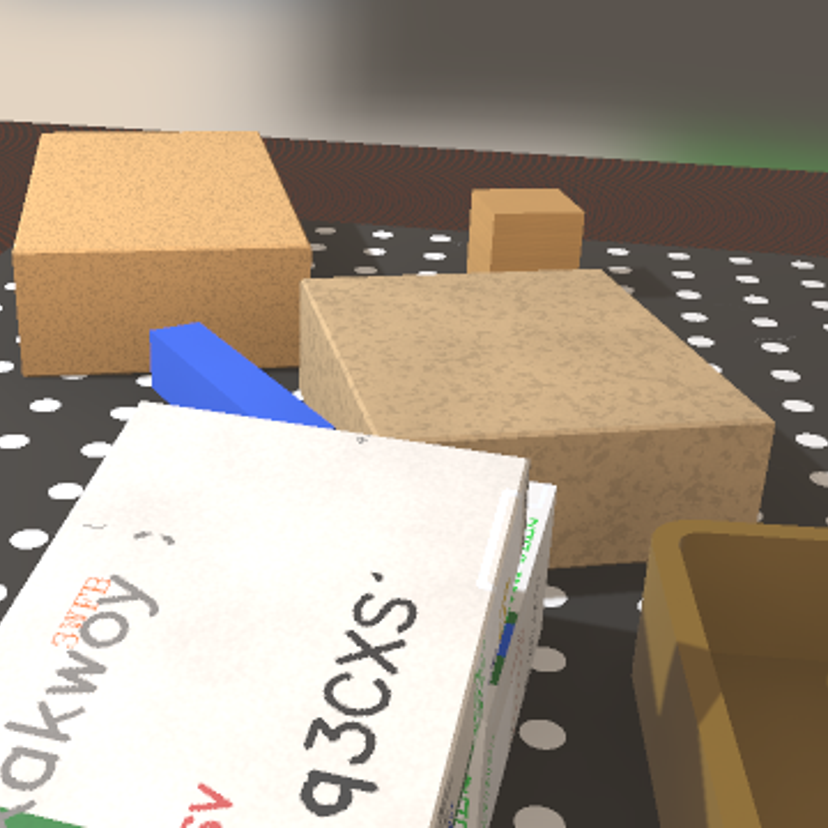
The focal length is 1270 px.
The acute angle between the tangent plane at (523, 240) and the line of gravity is 0°.
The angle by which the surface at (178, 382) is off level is 90°.
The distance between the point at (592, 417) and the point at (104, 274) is 0.14 m.
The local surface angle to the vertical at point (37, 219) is 90°.
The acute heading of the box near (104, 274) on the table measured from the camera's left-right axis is 78°.
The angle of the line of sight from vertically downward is 65°.
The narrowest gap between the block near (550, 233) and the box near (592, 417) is 0.06 m.
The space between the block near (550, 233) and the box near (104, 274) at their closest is 0.06 m.
